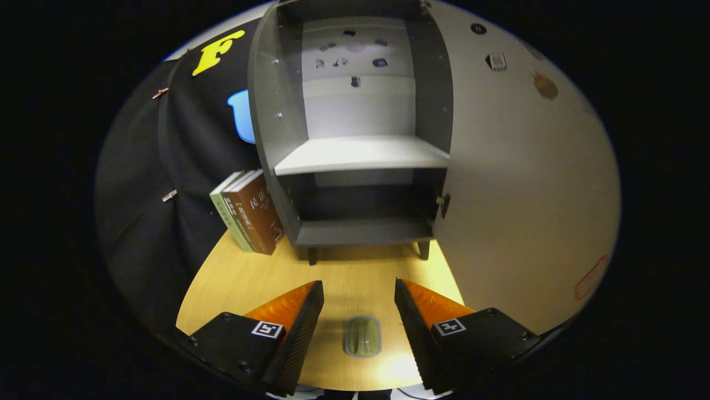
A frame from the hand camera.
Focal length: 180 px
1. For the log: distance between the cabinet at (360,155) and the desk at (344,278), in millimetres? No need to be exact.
approx. 335 mm
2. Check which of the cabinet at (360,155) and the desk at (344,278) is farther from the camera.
the desk
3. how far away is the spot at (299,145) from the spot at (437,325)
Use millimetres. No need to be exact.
approx. 503 mm
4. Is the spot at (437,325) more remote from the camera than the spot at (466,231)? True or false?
false
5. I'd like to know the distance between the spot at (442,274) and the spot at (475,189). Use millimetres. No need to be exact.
approx. 292 mm
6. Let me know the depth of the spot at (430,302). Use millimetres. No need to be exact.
approx. 99 mm
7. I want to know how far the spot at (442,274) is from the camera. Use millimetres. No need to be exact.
approx. 408 mm
